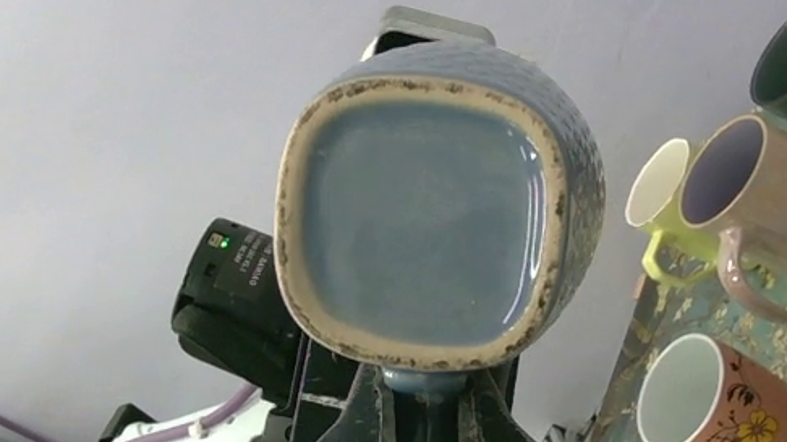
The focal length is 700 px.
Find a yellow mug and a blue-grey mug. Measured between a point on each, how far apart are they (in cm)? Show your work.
Yellow mug: pixel (656, 193), depth ≈ 57.7 cm
Blue-grey mug: pixel (441, 180), depth ≈ 10.0 cm
Gap across the image ≈ 19.1 cm
Depth gap = 57.7 - 10.0 = 47.7 cm
Distance = √(gap across the image² + depth gap²) = √(19.1² + 47.7²) = 51.4 cm
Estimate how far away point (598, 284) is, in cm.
81.0
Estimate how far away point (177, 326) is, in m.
0.30
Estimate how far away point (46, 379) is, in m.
0.79
